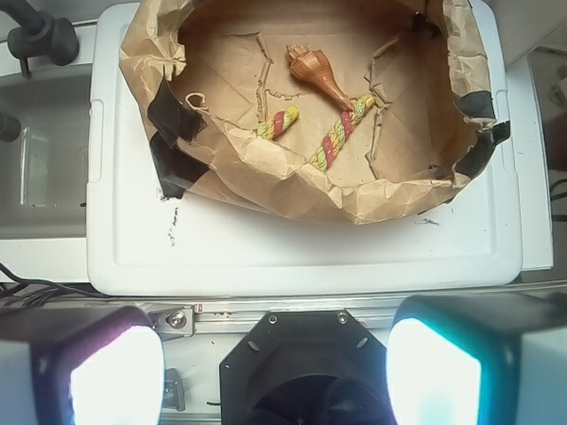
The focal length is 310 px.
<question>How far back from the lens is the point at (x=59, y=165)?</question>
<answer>315 mm</answer>
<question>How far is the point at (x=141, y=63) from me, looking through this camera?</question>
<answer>201 mm</answer>
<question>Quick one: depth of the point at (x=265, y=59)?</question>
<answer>302 mm</answer>
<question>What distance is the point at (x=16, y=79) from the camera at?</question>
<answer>319 mm</answer>
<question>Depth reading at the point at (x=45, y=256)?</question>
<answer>293 mm</answer>
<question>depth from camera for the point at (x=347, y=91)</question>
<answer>303 mm</answer>
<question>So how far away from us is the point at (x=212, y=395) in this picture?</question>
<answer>277 mm</answer>
